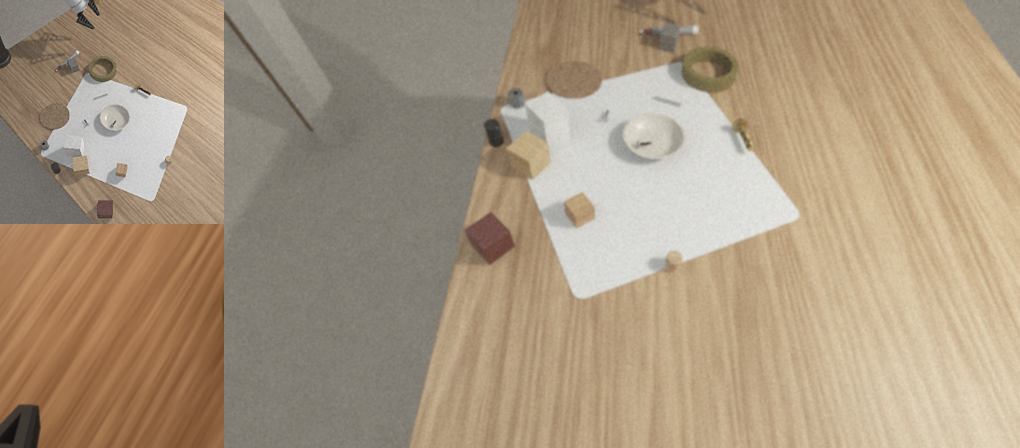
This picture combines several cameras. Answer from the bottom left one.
So how far away from us is the surface at (8, 399) in this picture? (Unit: cm) Write numbers in words.
eighteen centimetres
Report the depth value at the surface at (147, 253). (Unit: cm) Write numbers in words.
twenty centimetres
What is the distance between the camera and the surface at (85, 335)? (Unit: cm) Write numbers in words.
nineteen centimetres
how far away is the surface at (140, 306) from the camera in this shot
(Unit: cm) Write numbers in words.
twenty centimetres
Depth reading at the surface at (77, 446)? (Unit: cm) Write numbers in words.
eighteen centimetres
What is the depth value of the surface at (211, 338)? (Unit: cm) Write numbers in words.
twenty centimetres
